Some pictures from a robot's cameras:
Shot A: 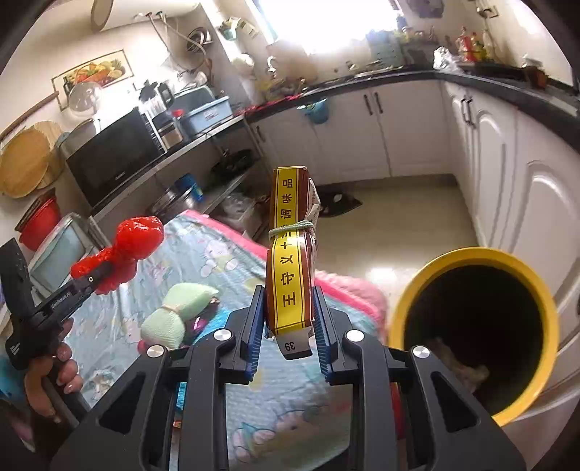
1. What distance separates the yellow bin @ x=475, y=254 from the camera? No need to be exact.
About 255 mm.
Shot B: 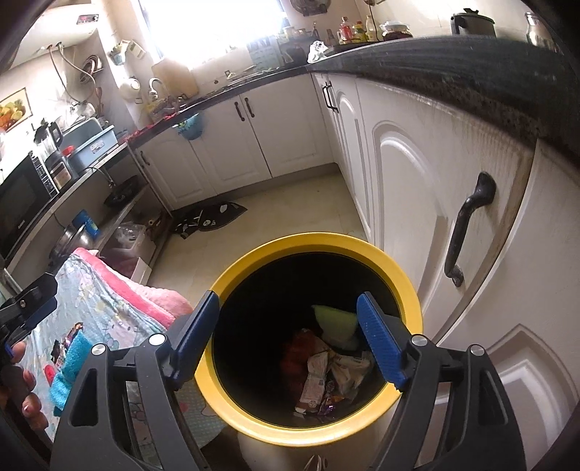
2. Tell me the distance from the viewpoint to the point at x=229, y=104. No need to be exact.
About 1066 mm.
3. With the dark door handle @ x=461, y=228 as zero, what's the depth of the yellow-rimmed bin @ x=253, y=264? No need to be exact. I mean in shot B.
About 187 mm.
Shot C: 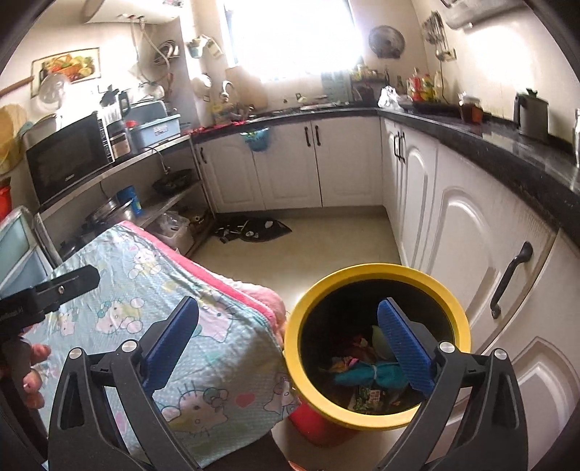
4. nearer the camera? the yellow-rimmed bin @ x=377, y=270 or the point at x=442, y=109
The yellow-rimmed bin @ x=377, y=270.
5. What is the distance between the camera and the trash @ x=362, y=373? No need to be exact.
About 343 mm.
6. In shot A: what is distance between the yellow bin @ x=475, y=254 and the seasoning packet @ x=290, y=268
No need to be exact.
About 323 mm.
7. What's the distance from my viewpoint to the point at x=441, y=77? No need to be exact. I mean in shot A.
About 656 mm.
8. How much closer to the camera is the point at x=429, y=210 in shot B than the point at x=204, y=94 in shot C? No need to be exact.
1319 mm.
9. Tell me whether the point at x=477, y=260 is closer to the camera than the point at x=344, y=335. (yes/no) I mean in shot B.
Yes.
